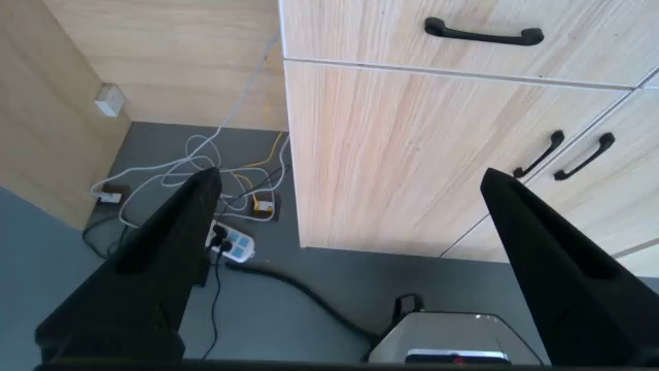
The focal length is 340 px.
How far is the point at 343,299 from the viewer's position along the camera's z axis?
1.002 m

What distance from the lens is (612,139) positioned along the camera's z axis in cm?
51.2

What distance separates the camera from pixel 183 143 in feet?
3.908

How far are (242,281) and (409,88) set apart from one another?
77.2 cm

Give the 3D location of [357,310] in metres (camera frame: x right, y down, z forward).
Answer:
(0.080, 0.350, 0.988)

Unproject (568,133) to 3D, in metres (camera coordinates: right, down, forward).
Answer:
(0.358, -0.082, 0.518)

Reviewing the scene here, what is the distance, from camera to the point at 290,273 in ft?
3.368

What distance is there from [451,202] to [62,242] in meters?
1.103

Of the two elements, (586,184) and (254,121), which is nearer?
(586,184)

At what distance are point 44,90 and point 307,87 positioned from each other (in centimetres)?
82.5

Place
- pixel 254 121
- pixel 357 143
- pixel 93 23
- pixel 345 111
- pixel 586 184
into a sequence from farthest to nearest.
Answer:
pixel 254 121
pixel 93 23
pixel 586 184
pixel 357 143
pixel 345 111

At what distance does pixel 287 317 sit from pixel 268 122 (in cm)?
64.0

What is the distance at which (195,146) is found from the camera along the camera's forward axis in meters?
1.187

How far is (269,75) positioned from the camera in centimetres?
102.3

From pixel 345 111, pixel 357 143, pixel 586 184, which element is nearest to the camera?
pixel 345 111

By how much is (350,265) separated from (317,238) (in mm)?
161

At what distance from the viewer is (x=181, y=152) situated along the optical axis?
1.176 metres

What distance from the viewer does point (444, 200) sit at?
28.35 inches

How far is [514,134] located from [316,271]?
68.3 cm

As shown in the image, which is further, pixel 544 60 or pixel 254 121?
pixel 254 121

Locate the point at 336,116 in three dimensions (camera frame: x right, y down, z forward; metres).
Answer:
(0.009, -0.105, 0.512)

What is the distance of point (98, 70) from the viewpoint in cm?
104.0

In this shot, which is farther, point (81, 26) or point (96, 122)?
point (96, 122)
